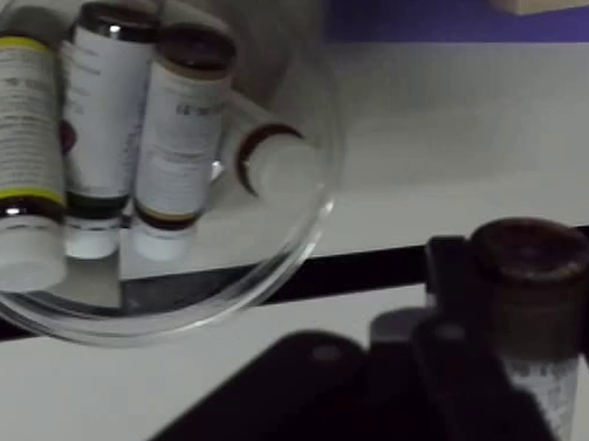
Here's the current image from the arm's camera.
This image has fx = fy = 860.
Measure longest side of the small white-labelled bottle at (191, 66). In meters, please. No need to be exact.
Roughly 0.07 m.

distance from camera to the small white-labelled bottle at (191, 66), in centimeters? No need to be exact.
Roughly 24 cm.

